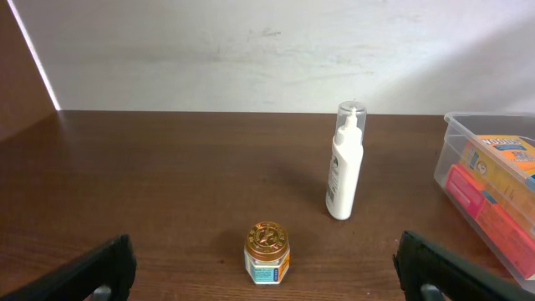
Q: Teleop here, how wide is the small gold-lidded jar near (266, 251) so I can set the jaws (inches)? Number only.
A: 1.7
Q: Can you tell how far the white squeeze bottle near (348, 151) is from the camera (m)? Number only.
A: 0.295
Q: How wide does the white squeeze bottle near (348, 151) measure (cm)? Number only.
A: 3.1
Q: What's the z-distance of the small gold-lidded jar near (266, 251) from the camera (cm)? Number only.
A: 24.7
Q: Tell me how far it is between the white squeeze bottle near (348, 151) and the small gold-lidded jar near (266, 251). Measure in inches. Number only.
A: 5.3
